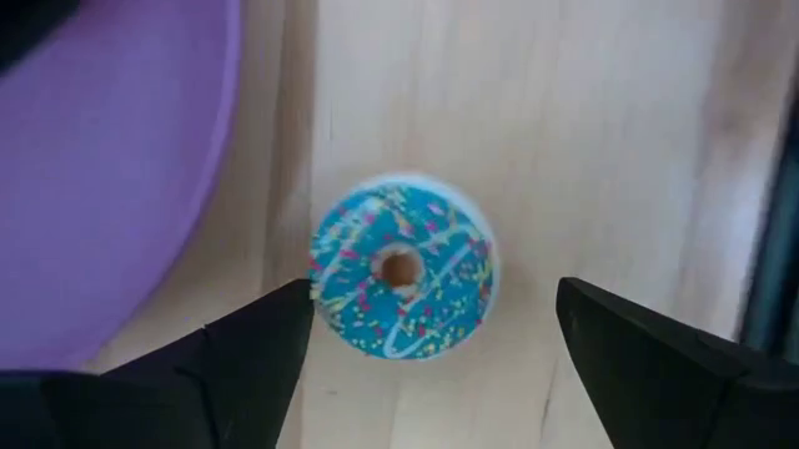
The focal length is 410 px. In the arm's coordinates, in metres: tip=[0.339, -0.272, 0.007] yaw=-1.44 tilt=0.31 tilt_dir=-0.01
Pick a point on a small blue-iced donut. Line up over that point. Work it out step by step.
Small blue-iced donut: pixel (400, 267)
Going straight down, the gripper lands at: (439, 299)
Offset right in the picture ≈ -0.011 m
Offset up in the picture ≈ 0.010 m
Picture right, in the arm's axes = (cos(yaw), sin(yaw)) = (cos(-1.44), sin(-1.44)) = (0.130, -0.991)
Picture up, in the arm's axes = (-sin(yaw), cos(yaw)) = (0.991, 0.130)
Move = offset right × picture right + offset up × picture up = -0.011 × (0.130, -0.991) + 0.010 × (0.991, 0.130) = (0.008, 0.012) m
Target = tip + move = (0.339, -0.272) + (0.008, 0.012) = (0.347, -0.260) m
Length of the move = √(0.008² + 0.012²) = 0.014 m
Lined up already (within 0.02 m)? 0.014 < 0.02, so yes
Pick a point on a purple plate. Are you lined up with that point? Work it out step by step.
Purple plate: pixel (114, 164)
Going straight down, the gripper lands at: (439, 299)
Offset right in the picture ≈ -0.085 m
Offset up in the picture ≈ 0.036 m
Picture right, in the arm's axes = (cos(yaw), sin(yaw)) = (cos(-1.44), sin(-1.44)) = (0.130, -0.991)
Picture up, in the arm's axes = (-sin(yaw), cos(yaw)) = (0.991, 0.130)
Move = offset right × picture right + offset up × picture up = -0.085 × (0.130, -0.991) + 0.036 × (0.991, 0.130) = (0.025, 0.089) m
Target = tip + move = (0.339, -0.272) + (0.025, 0.089) = (0.364, -0.183) m
Length of the move = √(0.025² + 0.089²) = 0.092 m
Lined up (within 0.02 m)? 0.092 ≥ 0.02, so no
